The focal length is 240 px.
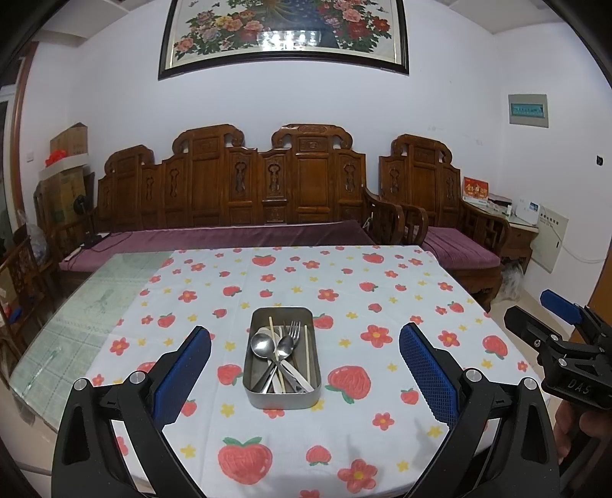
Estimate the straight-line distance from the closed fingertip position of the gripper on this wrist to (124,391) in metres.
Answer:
0.100

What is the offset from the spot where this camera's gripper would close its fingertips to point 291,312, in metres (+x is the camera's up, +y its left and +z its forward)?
(-0.075, 0.030, 0.361)

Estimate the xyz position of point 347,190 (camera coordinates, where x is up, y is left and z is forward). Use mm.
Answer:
(452, -274, 1468)

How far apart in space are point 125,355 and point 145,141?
1625mm

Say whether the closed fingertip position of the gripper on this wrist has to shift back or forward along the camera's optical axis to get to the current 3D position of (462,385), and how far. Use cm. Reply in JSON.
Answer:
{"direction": "back", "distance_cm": 6.9}

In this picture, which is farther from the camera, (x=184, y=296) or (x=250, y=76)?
(x=250, y=76)

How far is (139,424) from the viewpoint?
42 millimetres

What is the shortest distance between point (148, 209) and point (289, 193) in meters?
1.037

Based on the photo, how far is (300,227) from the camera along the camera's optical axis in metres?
1.391

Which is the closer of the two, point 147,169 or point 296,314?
point 296,314

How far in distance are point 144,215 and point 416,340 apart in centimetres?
183.5

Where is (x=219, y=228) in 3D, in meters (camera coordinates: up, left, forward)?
(0.204, 0.540, 1.404)

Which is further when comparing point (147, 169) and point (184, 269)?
point (147, 169)

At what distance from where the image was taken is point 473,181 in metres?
1.452

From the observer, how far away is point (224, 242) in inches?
47.77

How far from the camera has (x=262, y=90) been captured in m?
1.233

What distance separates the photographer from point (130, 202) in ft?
4.503

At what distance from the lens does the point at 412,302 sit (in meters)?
0.590

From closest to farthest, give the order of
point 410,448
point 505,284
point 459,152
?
point 410,448
point 505,284
point 459,152

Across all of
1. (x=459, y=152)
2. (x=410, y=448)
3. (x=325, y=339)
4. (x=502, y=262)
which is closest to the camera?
(x=410, y=448)

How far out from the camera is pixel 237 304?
575 millimetres

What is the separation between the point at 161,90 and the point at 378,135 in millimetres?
1622

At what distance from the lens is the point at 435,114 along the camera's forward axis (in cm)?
131.7

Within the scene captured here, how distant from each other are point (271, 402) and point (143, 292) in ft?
1.751

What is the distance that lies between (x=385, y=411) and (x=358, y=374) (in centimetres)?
9.3

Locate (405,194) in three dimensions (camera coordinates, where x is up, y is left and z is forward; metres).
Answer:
(0.459, -0.696, 1.498)

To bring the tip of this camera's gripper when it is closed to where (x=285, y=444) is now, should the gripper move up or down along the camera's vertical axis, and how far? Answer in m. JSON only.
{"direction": "down", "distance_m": 0.237}
